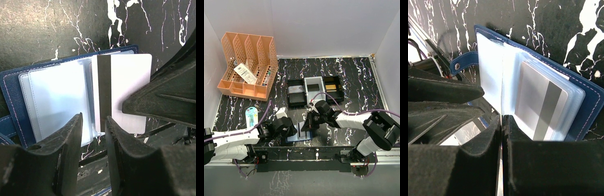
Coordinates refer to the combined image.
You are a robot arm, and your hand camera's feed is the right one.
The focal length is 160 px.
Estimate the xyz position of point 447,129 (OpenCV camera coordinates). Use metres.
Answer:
(-0.061, 0.033, 0.170)

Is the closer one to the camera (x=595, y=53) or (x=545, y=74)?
(x=595, y=53)

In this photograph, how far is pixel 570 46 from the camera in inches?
4.38

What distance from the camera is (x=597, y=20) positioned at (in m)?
0.09

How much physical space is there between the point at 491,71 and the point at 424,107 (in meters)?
0.08

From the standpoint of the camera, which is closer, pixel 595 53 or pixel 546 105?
pixel 595 53

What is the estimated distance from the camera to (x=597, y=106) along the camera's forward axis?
0.11m

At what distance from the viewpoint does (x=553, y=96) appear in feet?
0.42

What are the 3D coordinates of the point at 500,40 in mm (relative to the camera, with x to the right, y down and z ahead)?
(-6, -58, 163)

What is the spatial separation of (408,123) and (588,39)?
0.540ft

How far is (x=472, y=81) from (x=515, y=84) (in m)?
0.15

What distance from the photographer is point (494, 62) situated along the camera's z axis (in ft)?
0.55

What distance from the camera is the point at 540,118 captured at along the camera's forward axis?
15.2cm

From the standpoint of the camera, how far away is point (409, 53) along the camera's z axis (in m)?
0.50

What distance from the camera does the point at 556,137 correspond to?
5.68 inches

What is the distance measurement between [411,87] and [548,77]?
13.3 centimetres

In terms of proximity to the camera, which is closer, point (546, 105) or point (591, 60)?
point (591, 60)
